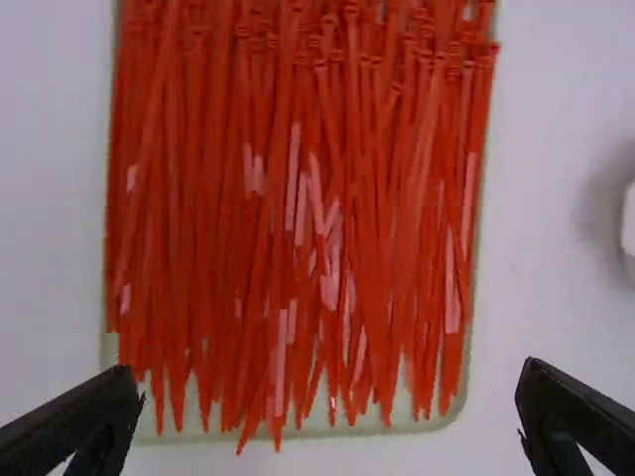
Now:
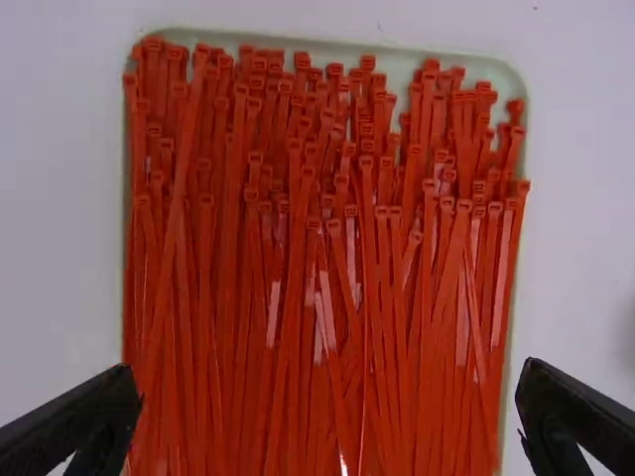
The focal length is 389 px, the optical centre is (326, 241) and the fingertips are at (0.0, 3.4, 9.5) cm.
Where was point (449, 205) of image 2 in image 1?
[427, 60]
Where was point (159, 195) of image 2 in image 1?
[151, 21]
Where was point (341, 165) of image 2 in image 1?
[328, 7]
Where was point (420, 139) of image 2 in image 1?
out of view
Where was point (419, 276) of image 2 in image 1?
[398, 127]
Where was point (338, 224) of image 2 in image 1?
[325, 66]
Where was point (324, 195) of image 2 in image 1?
[312, 36]
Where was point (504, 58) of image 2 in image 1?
out of view
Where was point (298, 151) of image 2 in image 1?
out of view
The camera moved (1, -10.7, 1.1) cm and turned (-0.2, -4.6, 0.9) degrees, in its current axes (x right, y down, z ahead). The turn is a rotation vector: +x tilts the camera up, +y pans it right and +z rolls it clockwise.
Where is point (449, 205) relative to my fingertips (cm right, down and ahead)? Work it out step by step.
Same point in image 1: (427, 60)
Lens distortion: small
With the camera's turn undone = (427, 60) rotated by (0.2, 4.6, -0.9) degrees = (458, 52)
Shift in y = 52 - 205 = -153 px
Pixels from centre = 52 - 241 = -189 px
Depth = (focal length * move down - pixels from centre * move ahead) / shift = (389 * (-10.7) - (-189) * 1.1) / (-153) = (-4162.3 - (-207.9)) / (-153) = -3954.4 / (-153) = 25.8 cm
Right of the camera = (x - centre x) * depth / focal length = (449 - 326) * 25.8 / 389 = 8.2 cm
Down from the camera = (y - centre y) * depth / focal length = (205 - 241) * 25.8 / 389 = -2.4 cm
Offset = (right, down, depth) - fingertips = (8.2, -2.4, 25.8) - (0.0, 3.4, 9.5) = (8.2, -5.8, 16.3) cm
Between the fingers? no
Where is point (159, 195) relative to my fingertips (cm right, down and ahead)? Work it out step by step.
Same point in image 1: (151, 21)
Lens distortion: small
With the camera's turn undone = (151, 21) rotated by (0.2, 4.6, -0.9) degrees = (184, 29)
Shift in y = 29 - 195 = -166 px
Pixels from centre = 29 - 241 = -212 px
Depth = (focal length * move down - pixels from centre * move ahead) / shift = (389 * (-10.7) - (-212) * 1.1) / (-166) = (-4162.3 - (-233.2)) / (-166) = -3929.1 / (-166) = 23.7 cm
Right of the camera = (x - centre x) * depth / focal length = (159 - 326) * 23.7 / 389 = -10.2 cm
Down from the camera = (y - centre y) * depth / focal length = (195 - 241) * 23.7 / 389 = -2.8 cm
Offset = (right, down, depth) - fingertips = (-10.2, -2.8, 23.7) - (0.0, 3.4, 9.5) = (-10.2, -6.2, 14.2) cm
Between the fingers? no
